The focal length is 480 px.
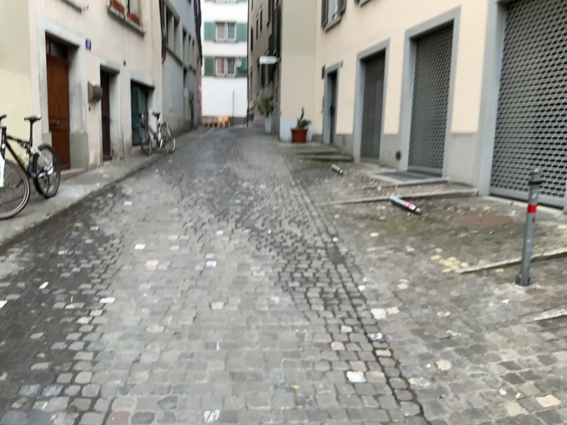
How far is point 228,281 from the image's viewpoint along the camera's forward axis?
11.9 ft

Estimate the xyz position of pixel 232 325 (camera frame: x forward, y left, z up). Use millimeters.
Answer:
(2938, 286, -697)

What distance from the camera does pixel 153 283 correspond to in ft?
11.5

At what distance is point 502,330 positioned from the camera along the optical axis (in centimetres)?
291

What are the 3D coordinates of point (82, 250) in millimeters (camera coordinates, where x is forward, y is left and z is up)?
(4203, 1740, -331)

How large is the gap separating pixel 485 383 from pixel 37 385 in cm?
220

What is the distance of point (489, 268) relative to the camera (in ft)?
12.4

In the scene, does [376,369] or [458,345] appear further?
[458,345]

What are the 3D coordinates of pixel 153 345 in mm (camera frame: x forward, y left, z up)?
(2672, 708, -746)

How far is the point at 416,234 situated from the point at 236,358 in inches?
109

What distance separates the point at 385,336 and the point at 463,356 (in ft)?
1.46

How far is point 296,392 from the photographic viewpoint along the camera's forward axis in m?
2.32

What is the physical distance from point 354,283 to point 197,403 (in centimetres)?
179

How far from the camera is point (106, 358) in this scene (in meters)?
2.52

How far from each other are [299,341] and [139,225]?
9.12 ft

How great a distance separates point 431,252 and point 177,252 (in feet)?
7.40

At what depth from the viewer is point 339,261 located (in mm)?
4145

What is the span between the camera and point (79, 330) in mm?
2805

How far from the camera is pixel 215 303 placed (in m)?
3.23
